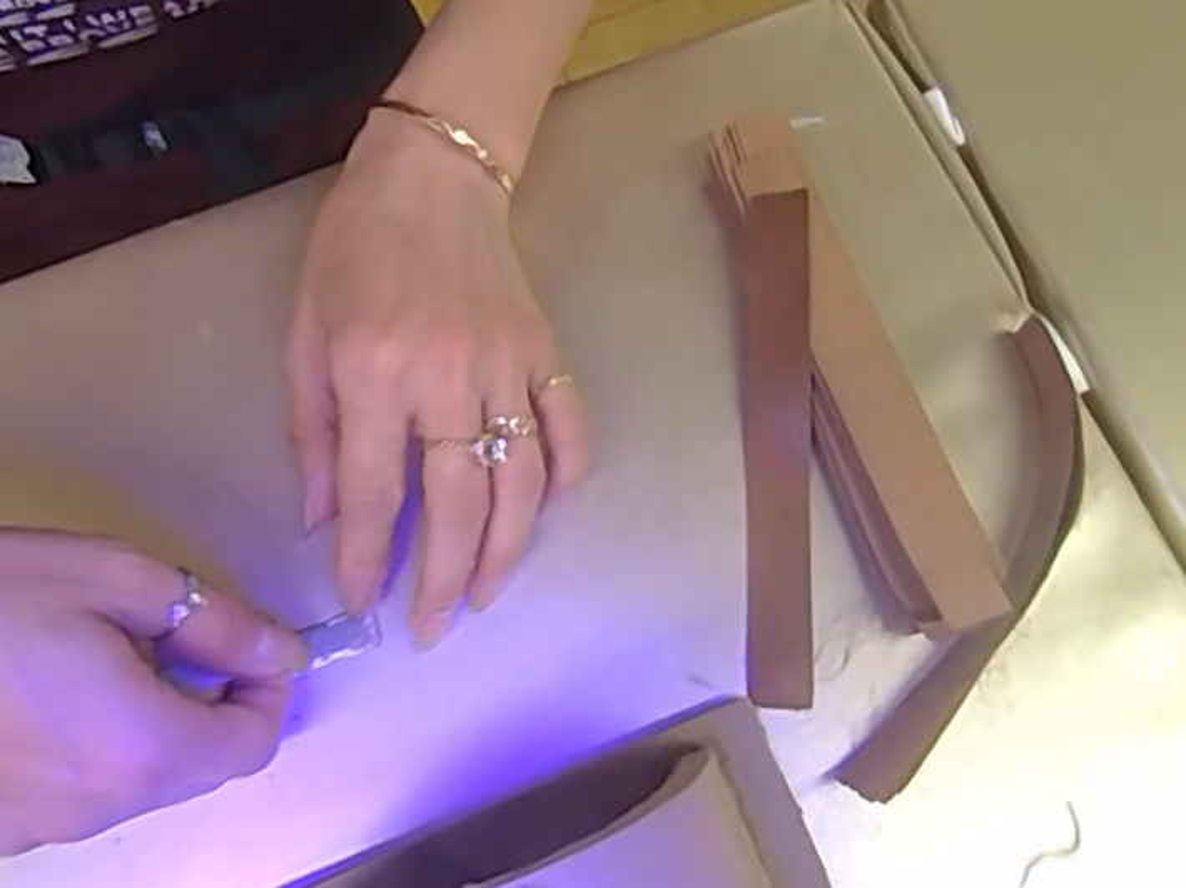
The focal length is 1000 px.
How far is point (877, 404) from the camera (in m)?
0.308
